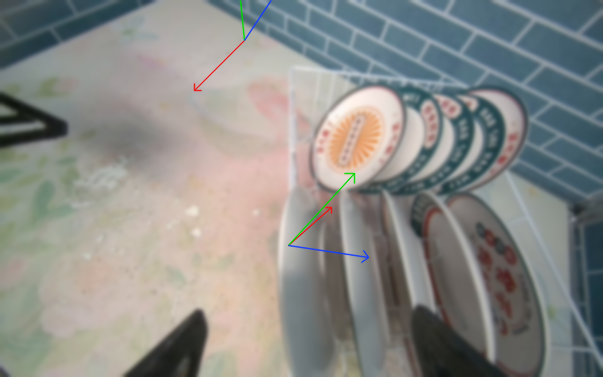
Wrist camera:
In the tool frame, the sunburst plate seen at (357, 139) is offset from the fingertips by 3.5 inches right, 0.4 inches up and 11.5 inches forward.
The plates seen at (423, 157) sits 11.4 inches from the gripper's fingertips.
